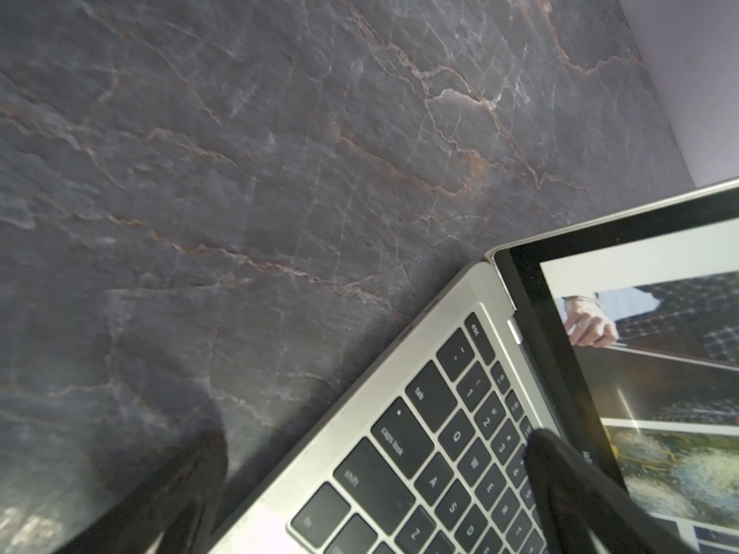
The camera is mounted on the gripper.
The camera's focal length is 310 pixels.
Of pixel <623, 496> and pixel <673, 235>, the one farther from the camera is pixel <673, 235>.
The image puts pixel <360, 265> at a depth of 5 in.
The range from the camera to pixel <245, 218> is 4 in.
Looking through the camera, pixel <142, 110> is about 3 in away.
The depth of pixel <261, 88> is 4 in.
